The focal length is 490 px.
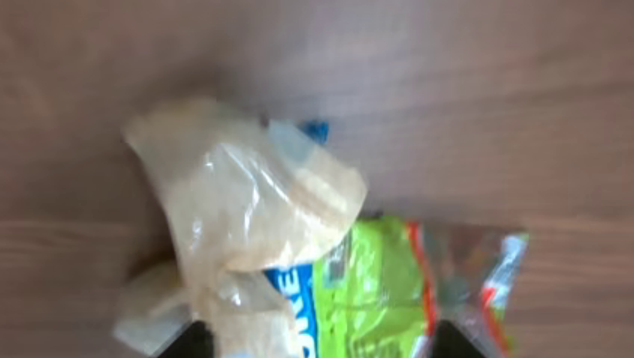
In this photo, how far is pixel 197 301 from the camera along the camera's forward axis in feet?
0.898

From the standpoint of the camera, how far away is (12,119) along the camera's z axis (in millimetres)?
316

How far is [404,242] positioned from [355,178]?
6.0 centimetres

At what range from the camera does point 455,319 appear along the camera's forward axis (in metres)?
0.332

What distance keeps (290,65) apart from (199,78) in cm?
6.2

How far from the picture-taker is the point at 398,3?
1.088ft

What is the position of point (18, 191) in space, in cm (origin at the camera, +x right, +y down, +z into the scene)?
(-20.0, 0.9, 32.3)

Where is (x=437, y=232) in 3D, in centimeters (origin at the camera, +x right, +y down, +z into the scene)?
(8.6, 3.8, 34.9)

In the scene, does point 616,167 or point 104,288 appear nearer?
point 104,288

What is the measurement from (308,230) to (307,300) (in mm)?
53

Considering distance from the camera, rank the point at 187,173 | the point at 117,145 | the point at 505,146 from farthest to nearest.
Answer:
1. the point at 505,146
2. the point at 117,145
3. the point at 187,173

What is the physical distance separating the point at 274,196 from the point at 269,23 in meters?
0.123

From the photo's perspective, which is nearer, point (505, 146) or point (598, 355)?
point (505, 146)

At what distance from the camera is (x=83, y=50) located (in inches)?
12.39

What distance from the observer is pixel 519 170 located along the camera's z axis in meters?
0.358

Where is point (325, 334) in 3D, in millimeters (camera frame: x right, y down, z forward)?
(5, 102, 321)

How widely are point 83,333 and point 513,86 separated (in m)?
0.351

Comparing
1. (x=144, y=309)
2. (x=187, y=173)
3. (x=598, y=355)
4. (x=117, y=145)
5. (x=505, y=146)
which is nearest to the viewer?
(x=187, y=173)

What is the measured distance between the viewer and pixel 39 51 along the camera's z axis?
31.2cm

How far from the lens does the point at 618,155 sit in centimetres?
36.5

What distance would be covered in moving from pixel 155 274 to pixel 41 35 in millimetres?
171

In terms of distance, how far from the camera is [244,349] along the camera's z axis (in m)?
0.281
